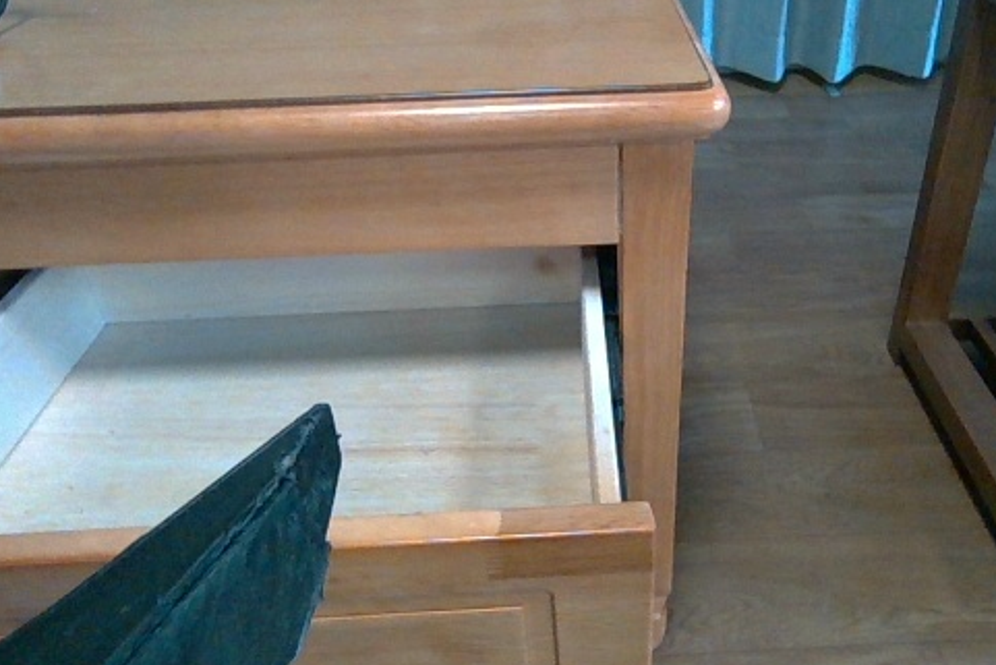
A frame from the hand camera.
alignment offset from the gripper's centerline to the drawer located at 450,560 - left 6.1 cm / down 17.9 cm
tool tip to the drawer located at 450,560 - 22.6 cm
